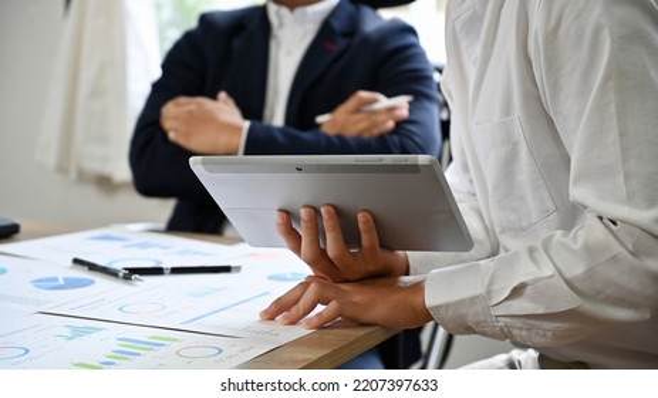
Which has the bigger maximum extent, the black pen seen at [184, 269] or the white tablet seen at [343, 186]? the white tablet
